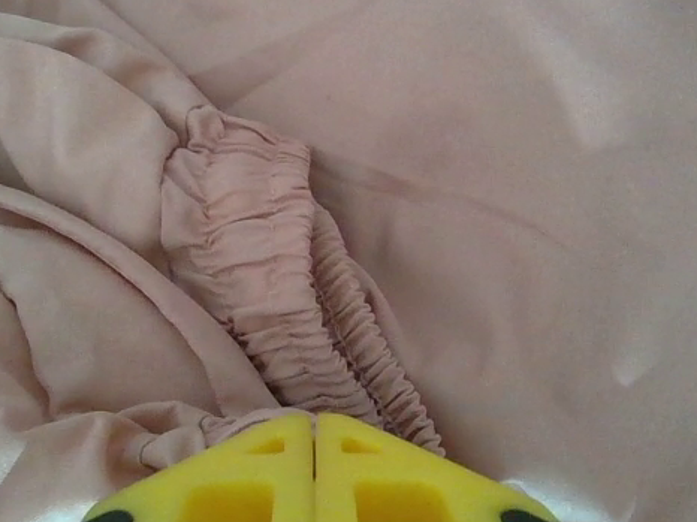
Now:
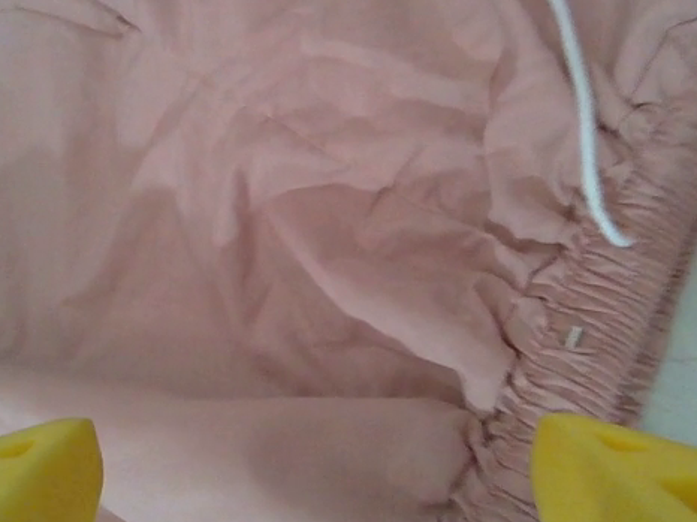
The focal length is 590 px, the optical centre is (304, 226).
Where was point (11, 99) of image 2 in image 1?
out of view
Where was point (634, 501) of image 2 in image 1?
on the gripper
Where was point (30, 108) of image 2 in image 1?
out of view
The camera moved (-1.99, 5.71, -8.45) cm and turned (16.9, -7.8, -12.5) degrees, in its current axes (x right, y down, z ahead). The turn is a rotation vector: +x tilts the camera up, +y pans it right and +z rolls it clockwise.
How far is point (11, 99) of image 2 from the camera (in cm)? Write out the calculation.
Same point in image 1: out of view, so can't triangulate
Depth by eye: about 44.3 cm
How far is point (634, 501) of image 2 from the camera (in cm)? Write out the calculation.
Same point in image 1: it moves with the camera, so can't triangulate
Depth by eye: about 6.5 cm
